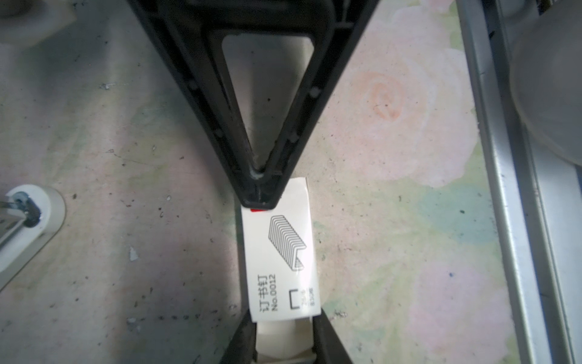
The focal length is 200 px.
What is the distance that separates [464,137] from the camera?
10.8 centimetres

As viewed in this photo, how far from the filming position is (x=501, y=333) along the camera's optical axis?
3.77 inches

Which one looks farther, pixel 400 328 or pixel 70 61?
pixel 70 61

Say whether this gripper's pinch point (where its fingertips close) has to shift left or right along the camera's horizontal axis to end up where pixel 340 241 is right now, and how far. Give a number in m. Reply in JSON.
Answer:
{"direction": "right", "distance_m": 0.029}

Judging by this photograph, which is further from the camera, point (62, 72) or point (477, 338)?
point (62, 72)

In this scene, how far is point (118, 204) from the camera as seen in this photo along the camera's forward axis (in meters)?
0.11

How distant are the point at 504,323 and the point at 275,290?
11.1cm

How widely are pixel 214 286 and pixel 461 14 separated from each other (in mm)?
195

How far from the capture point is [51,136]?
11.1 cm

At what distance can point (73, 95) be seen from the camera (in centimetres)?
11.4

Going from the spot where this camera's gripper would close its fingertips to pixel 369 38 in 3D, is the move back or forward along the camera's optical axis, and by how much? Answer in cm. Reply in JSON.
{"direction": "forward", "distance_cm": 2.2}

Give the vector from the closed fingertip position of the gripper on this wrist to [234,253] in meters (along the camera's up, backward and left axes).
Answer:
(0.025, -0.008, 0.024)

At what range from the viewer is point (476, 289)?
9.8 cm

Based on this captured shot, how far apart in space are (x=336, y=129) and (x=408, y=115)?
0.04 metres

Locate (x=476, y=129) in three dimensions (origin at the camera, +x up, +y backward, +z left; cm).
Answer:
(3.4, -10.9, -10.3)

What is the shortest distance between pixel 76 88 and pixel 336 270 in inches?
6.67

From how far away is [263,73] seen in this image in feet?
0.38

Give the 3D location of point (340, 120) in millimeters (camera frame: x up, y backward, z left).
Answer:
(39, -110, -31)

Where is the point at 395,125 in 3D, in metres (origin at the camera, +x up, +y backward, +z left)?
(0.036, -0.110, -0.060)

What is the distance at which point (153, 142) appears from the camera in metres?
0.11

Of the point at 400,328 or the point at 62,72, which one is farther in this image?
the point at 62,72

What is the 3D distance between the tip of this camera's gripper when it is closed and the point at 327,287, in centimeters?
2.5

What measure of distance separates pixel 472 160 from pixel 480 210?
2.5 cm

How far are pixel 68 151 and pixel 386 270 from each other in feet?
0.58

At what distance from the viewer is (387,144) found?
0.11 metres
